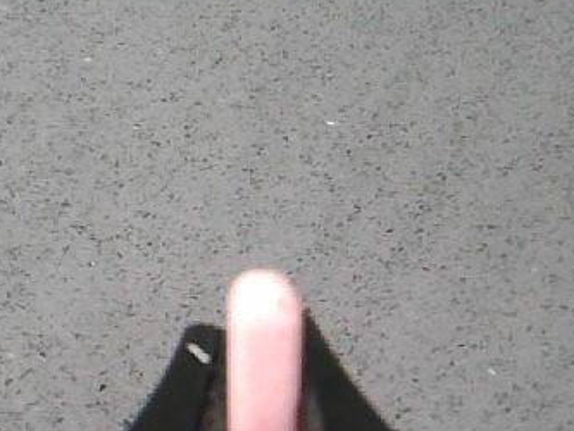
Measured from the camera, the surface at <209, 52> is 0.42 m away.
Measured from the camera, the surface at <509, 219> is 0.37 m away.
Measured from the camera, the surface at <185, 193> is 0.36 m away.
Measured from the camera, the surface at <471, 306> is 0.34 m away.
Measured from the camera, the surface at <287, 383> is 0.09 m away.
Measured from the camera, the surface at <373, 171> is 0.38 m away.
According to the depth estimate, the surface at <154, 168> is 0.37 m from the camera.
